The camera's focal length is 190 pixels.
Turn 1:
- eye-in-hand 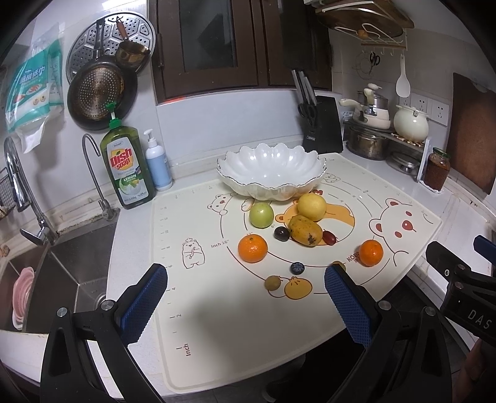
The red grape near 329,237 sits thirty-one centimetres from the camera.
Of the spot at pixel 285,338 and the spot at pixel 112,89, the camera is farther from the spot at pixel 112,89.
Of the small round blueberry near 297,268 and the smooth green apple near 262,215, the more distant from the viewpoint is the smooth green apple.
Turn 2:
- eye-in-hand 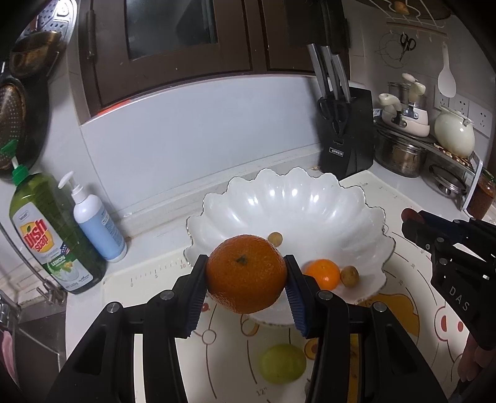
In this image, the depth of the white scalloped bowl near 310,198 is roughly thirty-four centimetres.
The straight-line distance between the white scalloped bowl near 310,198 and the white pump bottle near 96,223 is thirty-eight centimetres.
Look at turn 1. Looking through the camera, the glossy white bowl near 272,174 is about fifty-five centimetres away.
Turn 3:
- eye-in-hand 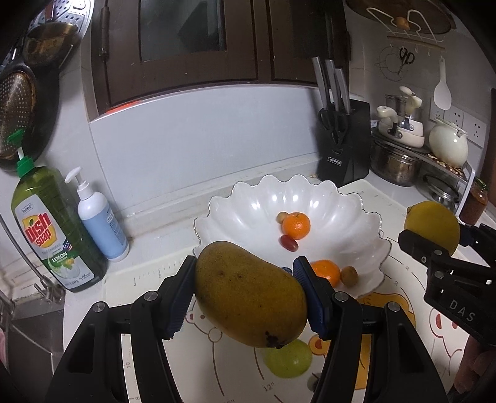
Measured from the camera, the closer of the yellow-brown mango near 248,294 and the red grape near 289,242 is the yellow-brown mango.
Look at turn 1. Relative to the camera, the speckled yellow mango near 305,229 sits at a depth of thirty-one centimetres.
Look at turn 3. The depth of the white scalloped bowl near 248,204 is thirty-five centimetres.
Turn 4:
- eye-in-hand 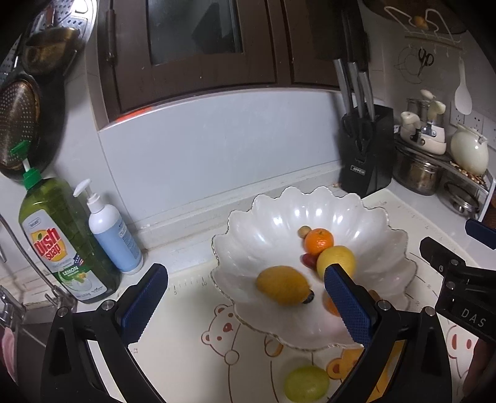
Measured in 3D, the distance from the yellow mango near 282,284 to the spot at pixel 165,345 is eighteen centimetres.
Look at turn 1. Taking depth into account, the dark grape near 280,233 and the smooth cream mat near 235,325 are seventeen centimetres apart.
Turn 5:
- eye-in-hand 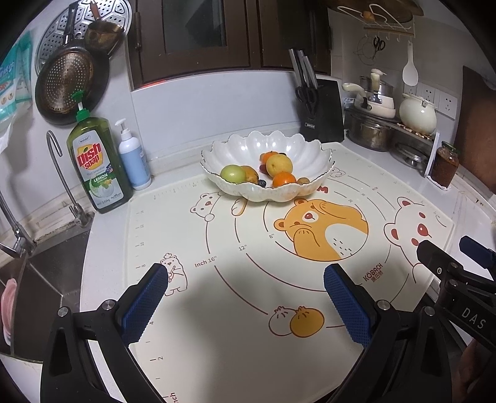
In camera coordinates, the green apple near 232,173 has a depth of thirty-two centimetres.
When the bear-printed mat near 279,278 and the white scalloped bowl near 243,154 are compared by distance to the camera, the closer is the bear-printed mat.
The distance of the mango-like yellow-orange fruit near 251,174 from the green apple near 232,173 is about five centimetres.
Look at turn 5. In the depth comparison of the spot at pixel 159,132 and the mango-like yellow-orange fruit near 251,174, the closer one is the mango-like yellow-orange fruit near 251,174.
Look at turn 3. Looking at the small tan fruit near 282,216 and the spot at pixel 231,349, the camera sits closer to the spot at pixel 231,349.
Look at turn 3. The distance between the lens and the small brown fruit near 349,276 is twenty-one centimetres.
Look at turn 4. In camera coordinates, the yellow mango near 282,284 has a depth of twenty-one centimetres.
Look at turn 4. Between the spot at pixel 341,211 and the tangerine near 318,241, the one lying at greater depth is the spot at pixel 341,211.
